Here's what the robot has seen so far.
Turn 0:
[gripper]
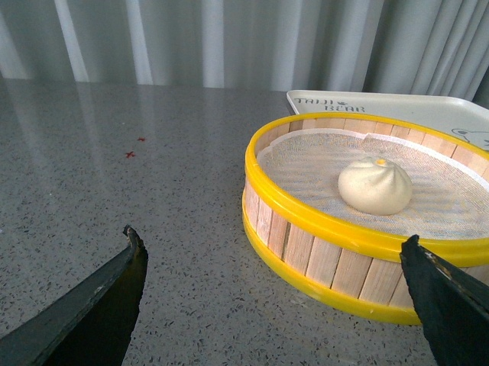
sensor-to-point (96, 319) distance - 7 centimetres
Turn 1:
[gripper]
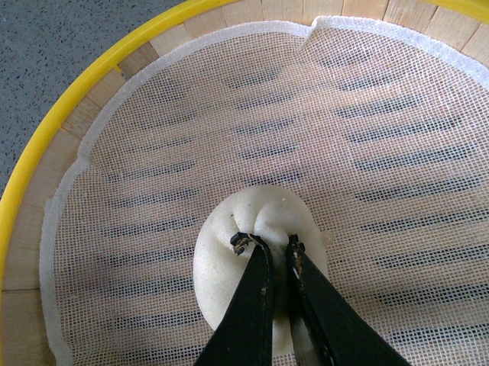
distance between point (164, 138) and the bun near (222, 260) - 8 centimetres
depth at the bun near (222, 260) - 9 centimetres
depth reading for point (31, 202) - 12 centimetres
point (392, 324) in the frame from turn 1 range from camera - 12 centimetres
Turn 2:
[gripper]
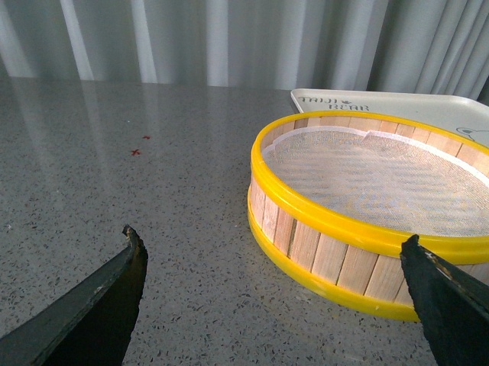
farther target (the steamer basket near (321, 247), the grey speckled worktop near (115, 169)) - The grey speckled worktop
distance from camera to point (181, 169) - 36 centimetres
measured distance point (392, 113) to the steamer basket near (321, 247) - 50 centimetres
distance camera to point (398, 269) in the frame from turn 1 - 12 centimetres
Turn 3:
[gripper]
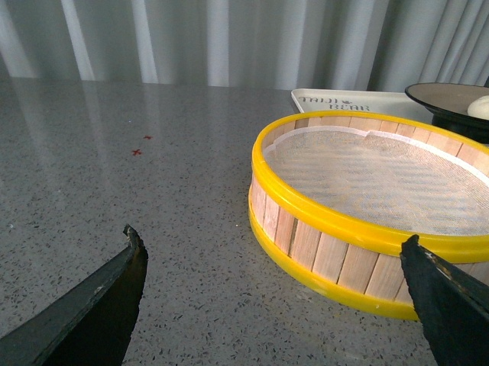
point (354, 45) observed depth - 64 centimetres
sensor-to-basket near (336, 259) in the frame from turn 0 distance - 19 centimetres
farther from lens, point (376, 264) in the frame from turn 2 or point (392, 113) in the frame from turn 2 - Point (392, 113) in the frame from turn 2
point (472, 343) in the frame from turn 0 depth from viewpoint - 7 centimetres
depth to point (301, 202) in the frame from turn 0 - 20 centimetres
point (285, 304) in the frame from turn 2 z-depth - 21 centimetres
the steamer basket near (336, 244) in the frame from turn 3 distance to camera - 19 centimetres
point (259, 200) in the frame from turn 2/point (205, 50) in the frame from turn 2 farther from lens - Point (205, 50) in the frame from turn 2
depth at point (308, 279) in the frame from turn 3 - 21 centimetres
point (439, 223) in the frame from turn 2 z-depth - 25 centimetres
